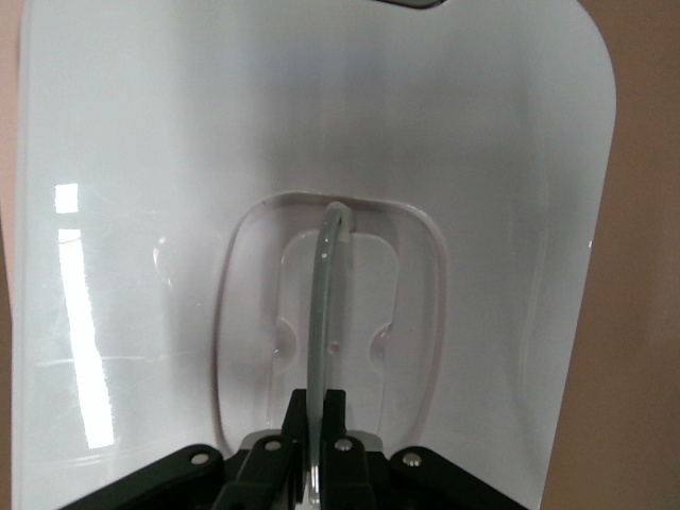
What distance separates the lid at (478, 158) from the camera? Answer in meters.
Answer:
0.197 m
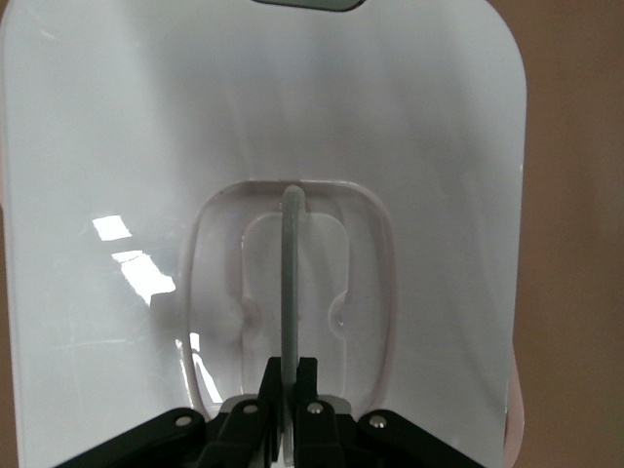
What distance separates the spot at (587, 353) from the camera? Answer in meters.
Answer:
0.389 m
